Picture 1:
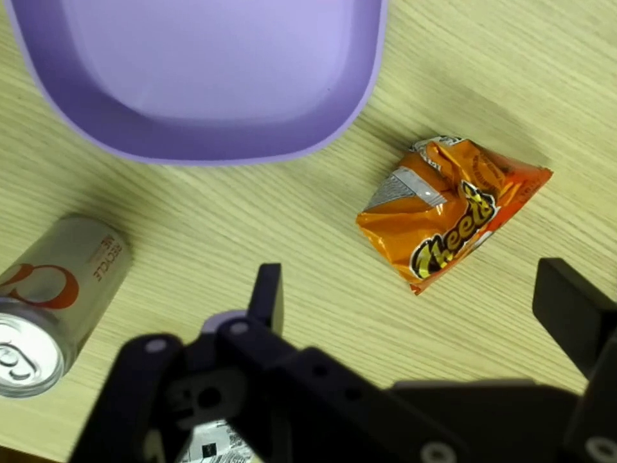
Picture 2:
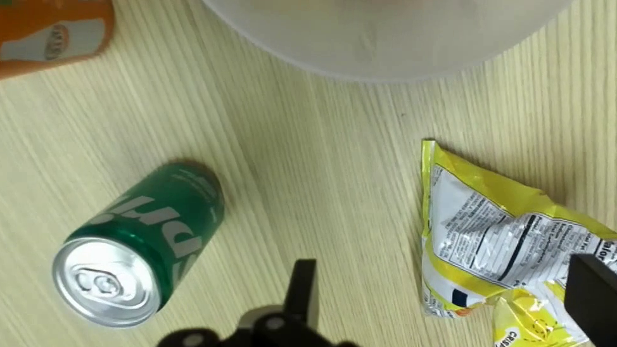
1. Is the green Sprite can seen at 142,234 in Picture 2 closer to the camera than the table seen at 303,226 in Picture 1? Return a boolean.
true
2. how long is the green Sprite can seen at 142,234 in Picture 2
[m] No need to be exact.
0.11 metres
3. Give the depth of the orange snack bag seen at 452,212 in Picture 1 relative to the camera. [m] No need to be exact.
0.25 metres
